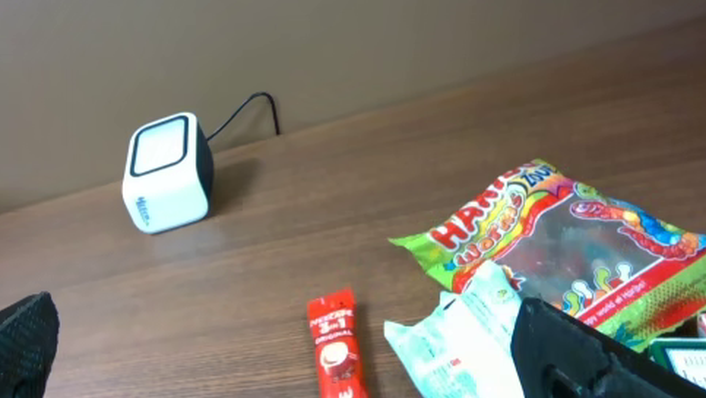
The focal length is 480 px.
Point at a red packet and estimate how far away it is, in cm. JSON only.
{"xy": [339, 363], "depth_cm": 27.9}
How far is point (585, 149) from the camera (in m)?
0.402
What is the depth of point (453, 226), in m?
0.337
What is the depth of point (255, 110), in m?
0.643
